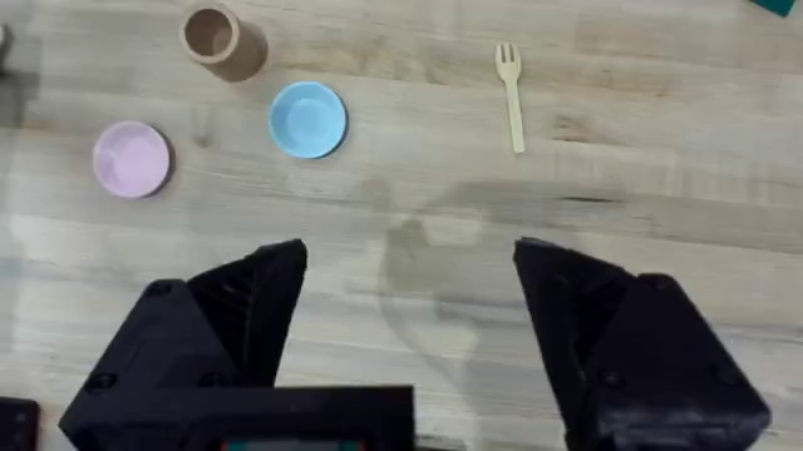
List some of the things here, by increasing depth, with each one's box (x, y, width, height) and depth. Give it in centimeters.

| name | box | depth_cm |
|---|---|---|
| brown wooden cup | [179, 1, 88, 80] | 42.3 |
| wooden fork | [496, 43, 28, 111] | 47.4 |
| blue plastic bowl | [267, 81, 81, 78] | 47.7 |
| pink plastic bowl | [93, 122, 78, 76] | 47.9 |

